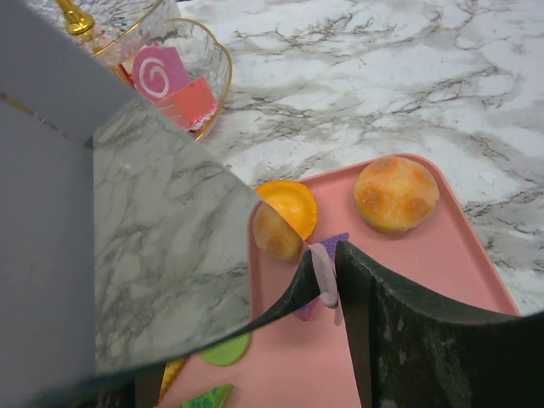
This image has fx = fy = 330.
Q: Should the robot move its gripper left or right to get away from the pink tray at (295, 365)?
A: Left
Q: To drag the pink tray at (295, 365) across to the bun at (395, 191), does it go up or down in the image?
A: Up
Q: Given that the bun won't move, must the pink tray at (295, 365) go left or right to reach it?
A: Right
